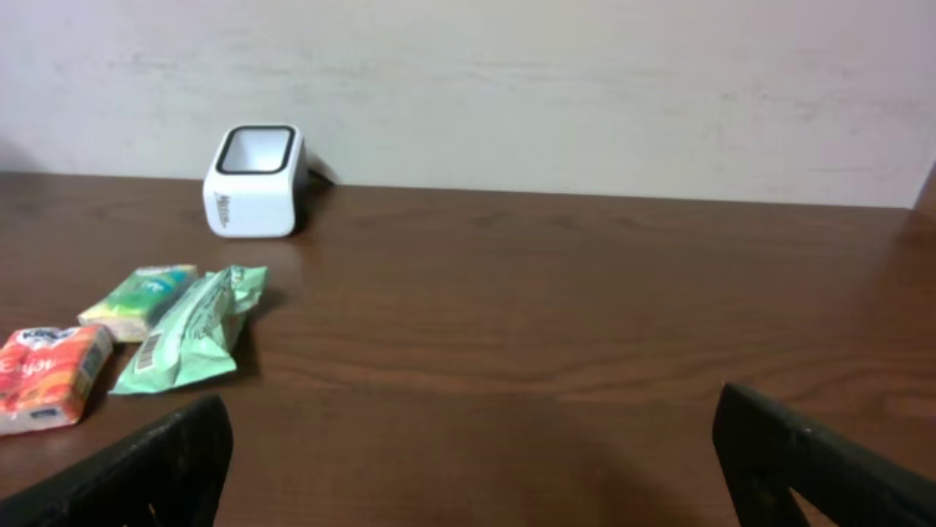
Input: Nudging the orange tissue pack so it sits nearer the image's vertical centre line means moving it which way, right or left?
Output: right
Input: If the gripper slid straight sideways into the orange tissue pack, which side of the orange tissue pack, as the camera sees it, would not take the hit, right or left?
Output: left
